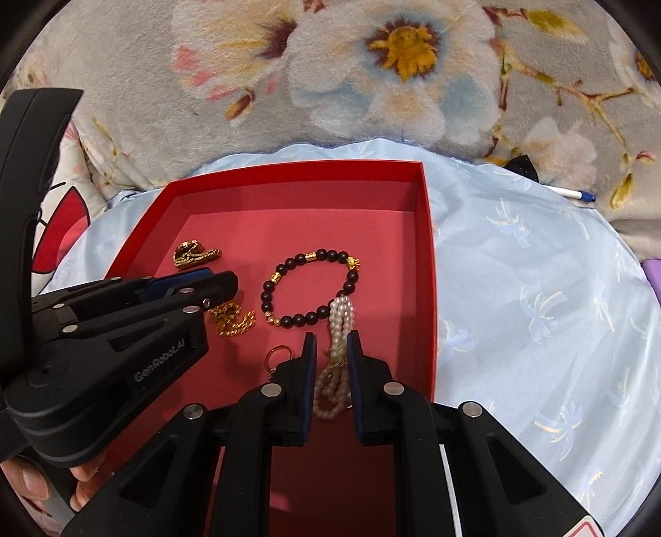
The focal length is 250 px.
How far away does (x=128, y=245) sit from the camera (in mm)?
174

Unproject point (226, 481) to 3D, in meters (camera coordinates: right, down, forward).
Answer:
(-0.023, 0.045, 0.039)

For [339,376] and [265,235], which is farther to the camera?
[265,235]

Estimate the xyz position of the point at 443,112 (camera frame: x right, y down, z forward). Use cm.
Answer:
(11.7, -17.5, 21.1)

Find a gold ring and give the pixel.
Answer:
(279, 355)

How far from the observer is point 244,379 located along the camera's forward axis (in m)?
0.145

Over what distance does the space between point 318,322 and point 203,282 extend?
7.4cm

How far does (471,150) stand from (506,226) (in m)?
0.130

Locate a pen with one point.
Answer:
(575, 193)

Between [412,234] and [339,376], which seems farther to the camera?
[412,234]

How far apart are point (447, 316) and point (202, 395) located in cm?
17.2

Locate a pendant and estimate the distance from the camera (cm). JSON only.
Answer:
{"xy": [232, 320], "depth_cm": 16.8}

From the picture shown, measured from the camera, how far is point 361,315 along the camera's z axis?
157 millimetres

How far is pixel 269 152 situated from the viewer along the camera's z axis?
0.992 feet

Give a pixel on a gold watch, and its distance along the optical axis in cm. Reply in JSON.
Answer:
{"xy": [194, 254], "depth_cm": 20.4}

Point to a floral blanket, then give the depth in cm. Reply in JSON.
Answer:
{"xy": [372, 62], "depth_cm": 17.8}

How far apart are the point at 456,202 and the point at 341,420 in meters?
0.189

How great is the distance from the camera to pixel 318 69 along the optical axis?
19.5cm

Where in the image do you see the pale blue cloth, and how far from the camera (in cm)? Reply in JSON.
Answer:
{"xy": [538, 310], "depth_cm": 13.9}

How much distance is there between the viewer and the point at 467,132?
0.733ft

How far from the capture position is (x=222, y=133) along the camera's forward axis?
0.923 ft

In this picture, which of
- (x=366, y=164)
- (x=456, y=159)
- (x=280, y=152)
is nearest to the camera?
(x=366, y=164)

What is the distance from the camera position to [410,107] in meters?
0.216
